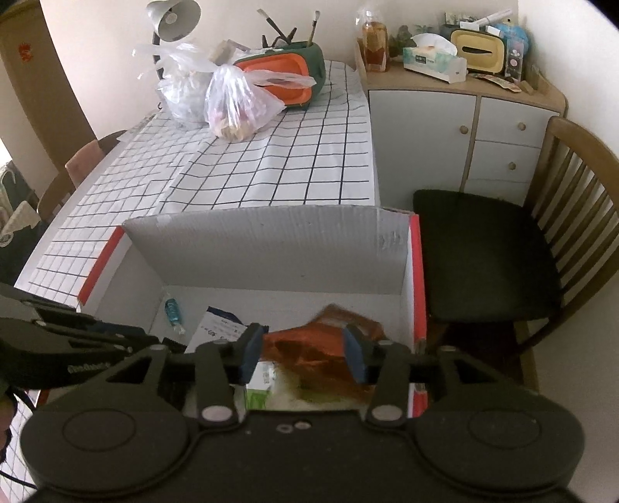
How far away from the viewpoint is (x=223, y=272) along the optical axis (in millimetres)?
282

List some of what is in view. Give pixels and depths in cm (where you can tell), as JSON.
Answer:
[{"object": "green-white packet", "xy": [263, 387]}, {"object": "wooden chair", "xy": [487, 263], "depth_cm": 61.6}, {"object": "white cabinet", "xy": [464, 128], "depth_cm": 60.6}, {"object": "orange-green case", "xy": [286, 77], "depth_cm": 46.2}, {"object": "desk lamp", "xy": [174, 19]}, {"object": "box", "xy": [415, 279], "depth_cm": 15.8}]

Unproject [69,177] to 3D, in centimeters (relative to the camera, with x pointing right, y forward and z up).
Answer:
(-82.5, 72.1, 30.4)

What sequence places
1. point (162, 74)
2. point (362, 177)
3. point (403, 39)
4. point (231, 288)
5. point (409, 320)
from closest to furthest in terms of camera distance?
point (409, 320)
point (231, 288)
point (362, 177)
point (403, 39)
point (162, 74)

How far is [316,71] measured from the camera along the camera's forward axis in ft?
1.680

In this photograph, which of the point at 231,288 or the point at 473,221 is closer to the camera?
the point at 231,288

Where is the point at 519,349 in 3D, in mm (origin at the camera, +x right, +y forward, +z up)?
(716, 733, -285)

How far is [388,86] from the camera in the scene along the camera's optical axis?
569 millimetres

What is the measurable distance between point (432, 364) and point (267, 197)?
0.348m

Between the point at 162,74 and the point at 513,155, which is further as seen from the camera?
the point at 162,74

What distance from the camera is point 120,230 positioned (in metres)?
0.248

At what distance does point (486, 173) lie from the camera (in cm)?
69.4

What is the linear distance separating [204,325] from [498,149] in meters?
0.824

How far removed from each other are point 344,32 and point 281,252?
0.876 metres

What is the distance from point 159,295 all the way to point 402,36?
0.882m

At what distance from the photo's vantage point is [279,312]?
278 millimetres

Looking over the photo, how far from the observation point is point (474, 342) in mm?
839

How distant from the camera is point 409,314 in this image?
17.0 cm
